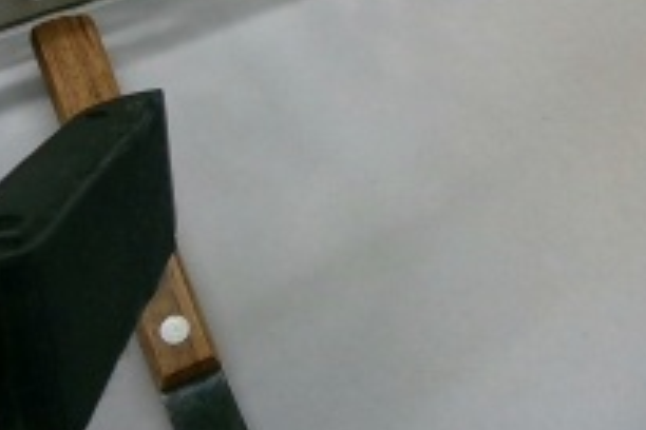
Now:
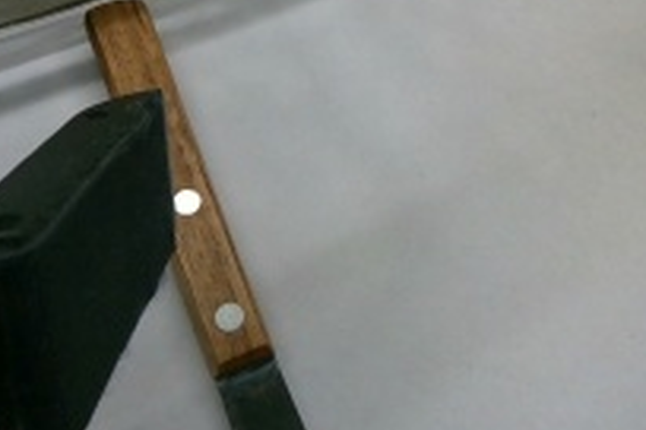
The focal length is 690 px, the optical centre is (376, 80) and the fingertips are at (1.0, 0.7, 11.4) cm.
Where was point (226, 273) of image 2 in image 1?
[172, 286]
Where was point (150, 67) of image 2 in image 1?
[96, 83]
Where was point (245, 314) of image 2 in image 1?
[191, 326]
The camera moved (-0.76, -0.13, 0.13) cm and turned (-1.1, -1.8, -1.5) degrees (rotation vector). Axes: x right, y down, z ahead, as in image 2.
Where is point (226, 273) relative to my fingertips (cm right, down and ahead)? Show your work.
Same point in image 1: (172, 286)
Lens distortion: small
With the camera's turn undone = (172, 286) rotated by (1.1, 1.8, 1.5) degrees = (191, 265)
Disparity in x = 191 - 226 = -35 px
Pixels from centre = 191 - 376 = -185 px
Depth = (focal length * move right - pixels from centre * move ahead) / disparity = (690 * (-0.76) - (-185) * 0.13) / (-35) = (-524.4 - (-24.05)) / (-35) = -500.35 / (-35) = 14.3 cm
Right of the camera = (x - centre x) * depth / focal length = (226 - 376) * 14.3 / 690 = -3.1 cm
Down from the camera = (y - centre y) * depth / focal length = (273 - 80) * 14.3 / 690 = 4.0 cm
Offset = (right, down, depth) - fingertips = (-3.1, 4.0, 14.3) - (1.0, 0.7, 11.4) = (-4.1, 3.3, 2.9) cm
If I closed now, would that point be between the fingertips? no
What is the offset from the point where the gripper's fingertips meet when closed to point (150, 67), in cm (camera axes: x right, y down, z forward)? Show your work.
Same point in image 1: (96, 83)
Lens distortion: small
With the camera's turn undone = (96, 83) rotated by (1.1, 1.8, 1.5) degrees = (121, 63)
Disparity in x = 121 - 150 = -29 px
Pixels from centre = 121 - 376 = -255 px
Depth = (focal length * move right - pixels from centre * move ahead) / disparity = (690 * (-0.76) - (-255) * 0.13) / (-29) = (-524.4 - (-33.15)) / (-29) = -491.25 / (-29) = 16.9 cm
Right of the camera = (x - centre x) * depth / focal length = (150 - 376) * 16.9 / 690 = -5.5 cm
Down from the camera = (y - centre y) * depth / focal length = (67 - 80) * 16.9 / 690 = -0.3 cm
Offset = (right, down, depth) - fingertips = (-5.5, -0.3, 16.9) - (1.0, 0.7, 11.4) = (-6.5, -1.0, 5.5) cm
If I closed now, would that point be between the fingertips? no
